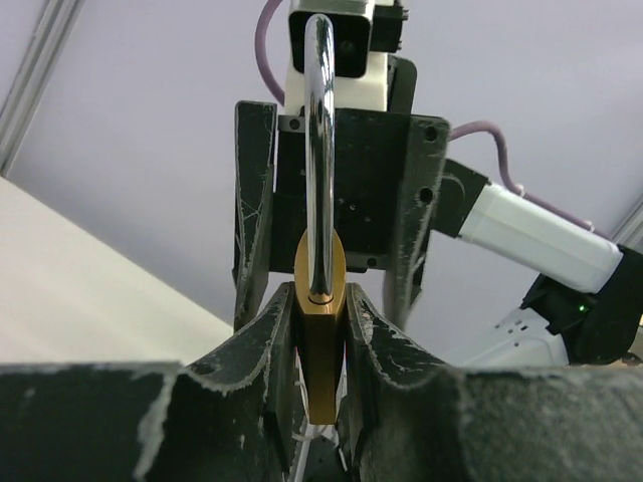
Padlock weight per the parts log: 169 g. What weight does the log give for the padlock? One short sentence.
The log gives the padlock's weight as 169 g.
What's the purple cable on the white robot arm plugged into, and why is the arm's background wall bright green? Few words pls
The wall is pale grey, not green; the cable's plug isn't clear.
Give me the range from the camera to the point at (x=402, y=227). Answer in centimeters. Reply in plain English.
Somewhere near 19.4 cm.
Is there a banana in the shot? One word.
No
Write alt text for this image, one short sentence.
A gripper's dark fingers hold a padlock edge-on, with a white and black robot arm behind it.
